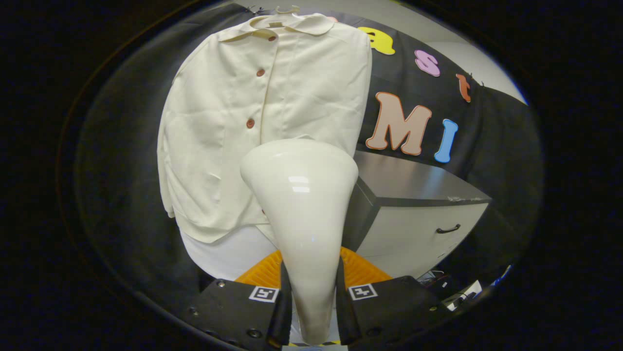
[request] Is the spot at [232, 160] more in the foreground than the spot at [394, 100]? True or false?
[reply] True.
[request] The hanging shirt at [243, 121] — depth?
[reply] Approx. 19.6 cm.
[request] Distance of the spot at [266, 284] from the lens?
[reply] Approx. 7.1 cm.
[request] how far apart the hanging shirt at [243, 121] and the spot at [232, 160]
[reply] Approx. 6.8 cm.
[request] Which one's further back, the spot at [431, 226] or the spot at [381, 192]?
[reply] The spot at [431, 226].
